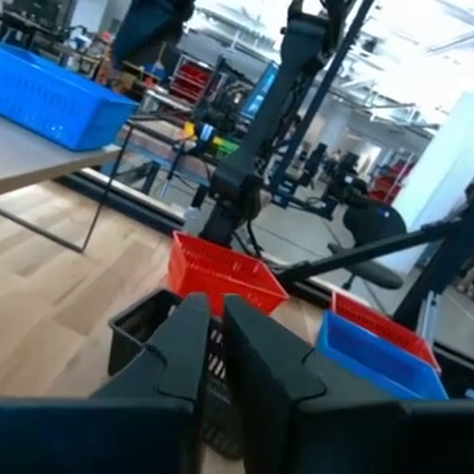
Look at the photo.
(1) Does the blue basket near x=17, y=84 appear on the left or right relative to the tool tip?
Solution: left
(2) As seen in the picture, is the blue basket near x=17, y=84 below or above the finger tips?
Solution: above
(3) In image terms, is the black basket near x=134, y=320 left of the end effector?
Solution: yes
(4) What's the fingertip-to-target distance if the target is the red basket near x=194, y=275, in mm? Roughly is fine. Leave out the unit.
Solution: 435
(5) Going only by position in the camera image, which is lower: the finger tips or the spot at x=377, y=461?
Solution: the spot at x=377, y=461
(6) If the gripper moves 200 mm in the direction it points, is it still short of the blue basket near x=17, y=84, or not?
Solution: yes
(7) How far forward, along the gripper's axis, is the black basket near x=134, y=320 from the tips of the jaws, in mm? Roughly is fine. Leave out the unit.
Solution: 249
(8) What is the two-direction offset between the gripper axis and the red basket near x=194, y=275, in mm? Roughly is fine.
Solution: right 2, down 172
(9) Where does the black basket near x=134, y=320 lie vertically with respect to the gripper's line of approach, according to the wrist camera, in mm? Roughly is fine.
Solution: down 148
